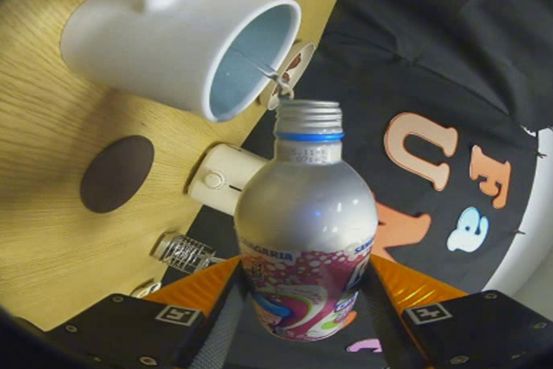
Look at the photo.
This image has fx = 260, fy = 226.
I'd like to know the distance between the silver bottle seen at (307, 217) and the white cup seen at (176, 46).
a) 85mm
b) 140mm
a
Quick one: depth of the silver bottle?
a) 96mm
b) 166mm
a
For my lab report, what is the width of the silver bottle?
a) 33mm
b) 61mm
b
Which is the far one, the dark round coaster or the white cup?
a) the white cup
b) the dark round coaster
b
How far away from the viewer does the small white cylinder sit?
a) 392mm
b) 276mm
a
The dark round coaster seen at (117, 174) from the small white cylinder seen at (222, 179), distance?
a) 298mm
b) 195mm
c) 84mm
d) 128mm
b
